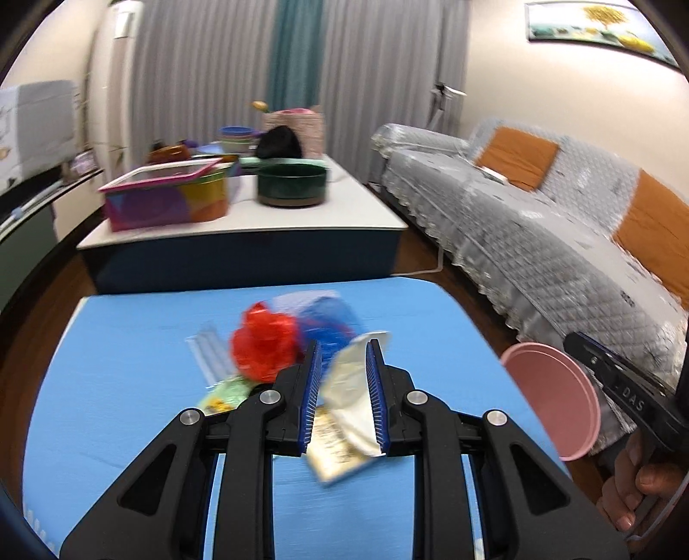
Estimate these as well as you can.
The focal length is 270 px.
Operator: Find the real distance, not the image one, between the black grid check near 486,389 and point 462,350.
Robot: I'd need a view that shows the black grid check, and this one doesn't.
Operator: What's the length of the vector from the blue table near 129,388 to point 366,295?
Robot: Approximately 371 mm
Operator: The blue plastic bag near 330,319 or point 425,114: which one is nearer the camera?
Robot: The blue plastic bag near 330,319
